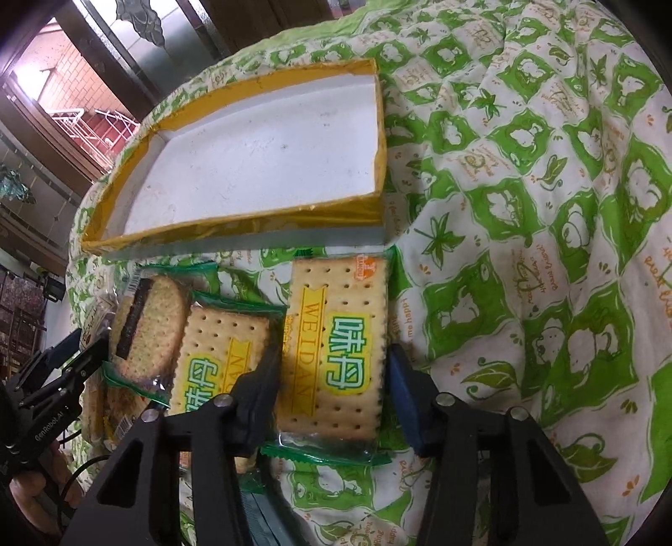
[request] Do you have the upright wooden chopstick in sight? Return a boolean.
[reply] false
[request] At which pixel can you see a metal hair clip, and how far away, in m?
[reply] I can't tell, because I don't see any metal hair clip.
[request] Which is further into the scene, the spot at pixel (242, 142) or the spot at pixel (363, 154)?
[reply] the spot at pixel (242, 142)
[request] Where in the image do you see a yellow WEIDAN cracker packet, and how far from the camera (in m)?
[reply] (336, 349), 0.110 m
